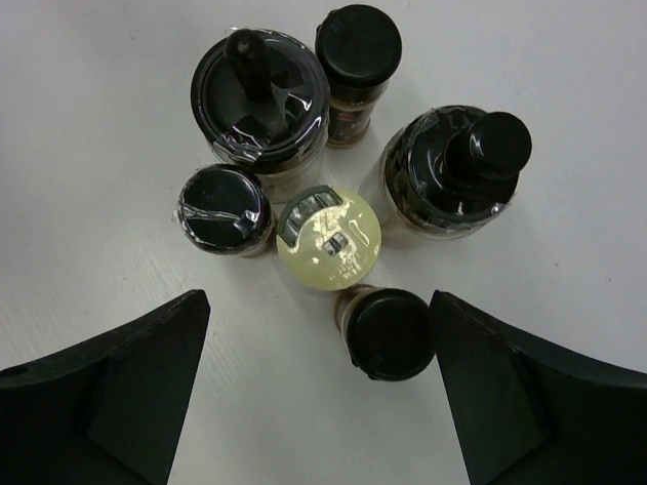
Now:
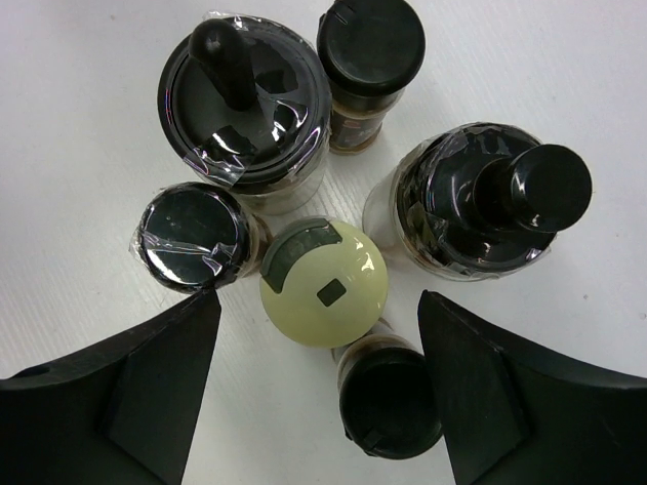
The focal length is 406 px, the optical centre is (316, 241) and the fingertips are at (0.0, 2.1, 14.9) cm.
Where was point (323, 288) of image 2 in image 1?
[329, 240]
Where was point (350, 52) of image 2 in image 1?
[342, 53]
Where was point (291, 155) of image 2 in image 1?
[300, 136]
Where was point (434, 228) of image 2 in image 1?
[416, 188]
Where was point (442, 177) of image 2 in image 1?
[419, 149]
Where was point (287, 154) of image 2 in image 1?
[297, 136]
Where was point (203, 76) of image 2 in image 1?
[230, 74]
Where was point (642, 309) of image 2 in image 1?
[606, 273]
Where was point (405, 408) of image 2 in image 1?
[401, 336]
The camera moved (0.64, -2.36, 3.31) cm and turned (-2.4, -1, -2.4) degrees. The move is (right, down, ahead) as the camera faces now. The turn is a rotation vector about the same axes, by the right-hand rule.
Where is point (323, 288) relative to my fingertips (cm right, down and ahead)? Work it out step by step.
In image 1: (329, 240)
Lens distortion: small
Without the rotation = (329, 240) rotated by (2.4, 1, 2.4) degrees = (336, 224)
Shift in y = 224 - 288 = -64 px
Pixels from centre = 224 - 241 = -17 px
Depth = (focal length * move down - pixels from centre * move ahead) / shift = (406 * (-2.36) - (-17) * 3.31) / (-64) = (-958.16 - (-56.27)) / (-64) = -901.89 / (-64) = 14.1 cm
Right of the camera = (x - centre x) * depth / focal length = (323 - 316) * 14.1 / 406 = 0.2 cm
Down from the camera = (y - centre y) * depth / focal length = (288 - 241) * 14.1 / 406 = 1.6 cm
From the fingertips = (right, down, depth) - fingertips = (0.2, 1.6, 14.1) - (0.0, 2.1, 14.9) = (0.2, -0.5, -0.8) cm
If I closed now, would that point be between the fingertips? yes
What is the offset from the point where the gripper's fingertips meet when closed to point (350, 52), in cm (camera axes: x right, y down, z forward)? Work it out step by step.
In image 1: (342, 53)
Lens distortion: small
Without the rotation = (342, 53) rotated by (2.4, 1, 2.4) degrees = (358, 33)
Shift in y = 33 - 52 = -19 px
Pixels from centre = 33 - 241 = -208 px
Depth = (focal length * move down - pixels from centre * move ahead) / shift = (406 * (-2.36) - (-208) * 3.31) / (-19) = (-958.16 - (-688.48)) / (-19) = -269.68 / (-19) = 14.2 cm
Right of the camera = (x - centre x) * depth / focal length = (350 - 316) * 14.2 / 406 = 1.2 cm
Down from the camera = (y - centre y) * depth / focal length = (52 - 241) * 14.2 / 406 = -6.6 cm
From the fingertips = (right, down, depth) - fingertips = (1.2, -6.6, 14.2) - (0.0, 2.1, 14.9) = (1.2, -8.7, -0.7) cm
If I closed now, would that point be between the fingertips? no
